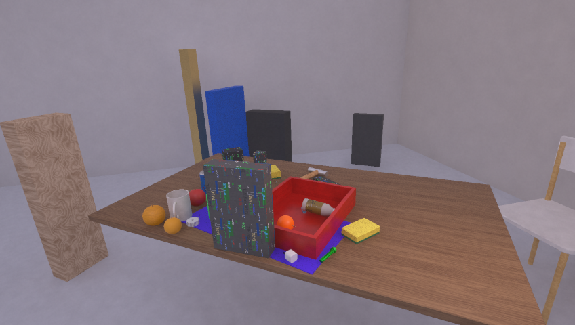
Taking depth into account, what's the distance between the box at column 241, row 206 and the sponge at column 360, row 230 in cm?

Approx. 40.7 cm

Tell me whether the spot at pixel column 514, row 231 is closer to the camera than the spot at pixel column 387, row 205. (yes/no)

No

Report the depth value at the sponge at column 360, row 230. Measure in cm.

Approx. 101.9 cm

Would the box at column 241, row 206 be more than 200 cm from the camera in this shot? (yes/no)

No

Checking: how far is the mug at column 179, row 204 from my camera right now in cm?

Approx. 115.0 cm

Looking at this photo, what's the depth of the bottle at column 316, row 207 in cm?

Approx. 115.0 cm

